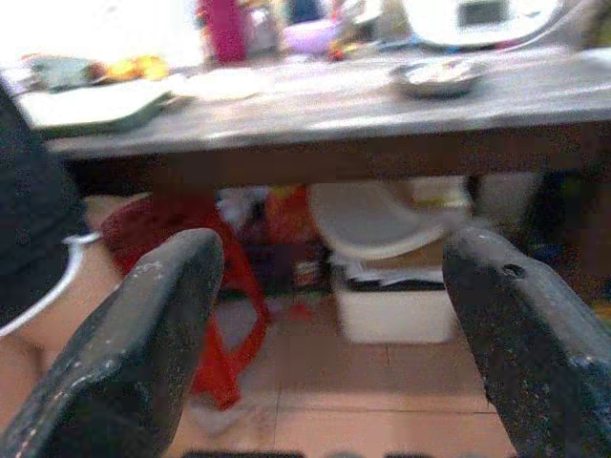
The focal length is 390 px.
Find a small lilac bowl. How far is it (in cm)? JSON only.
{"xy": [306, 37], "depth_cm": 85.5}
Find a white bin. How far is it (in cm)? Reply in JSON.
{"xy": [402, 317], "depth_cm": 94.1}
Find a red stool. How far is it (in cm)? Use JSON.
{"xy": [143, 224], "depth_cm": 81.8}
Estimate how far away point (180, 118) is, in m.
0.582
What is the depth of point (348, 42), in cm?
92.0
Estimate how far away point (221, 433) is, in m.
0.869
